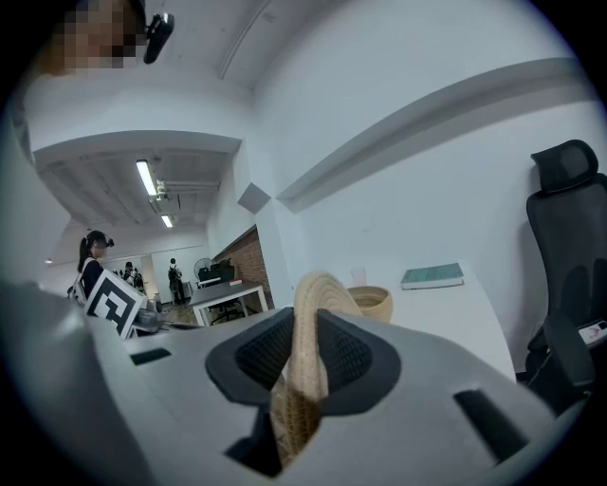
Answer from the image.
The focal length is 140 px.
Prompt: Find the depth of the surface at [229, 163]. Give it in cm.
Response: Depth: 222.2 cm.

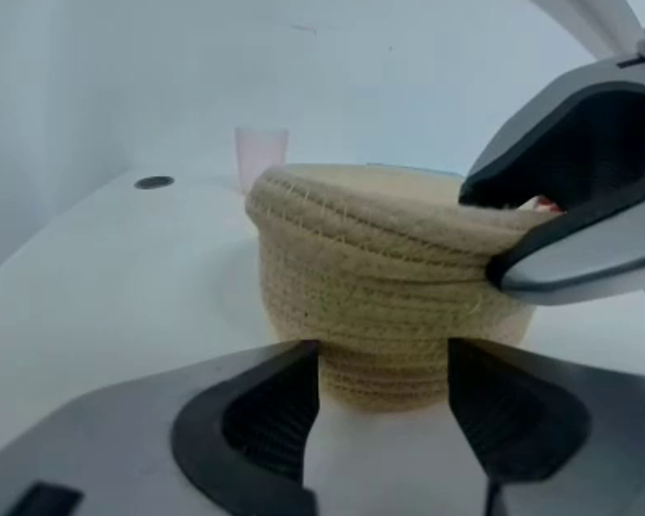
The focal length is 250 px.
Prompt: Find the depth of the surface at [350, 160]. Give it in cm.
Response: Depth: 48.9 cm.

